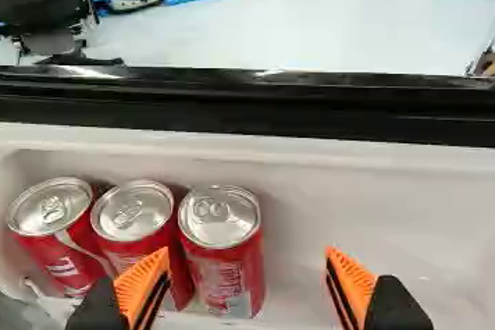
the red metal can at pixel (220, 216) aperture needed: 5 cm
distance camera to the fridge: 20 cm
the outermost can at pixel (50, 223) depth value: 21 cm
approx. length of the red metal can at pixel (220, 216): 10 cm
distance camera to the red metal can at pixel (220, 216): 21 cm
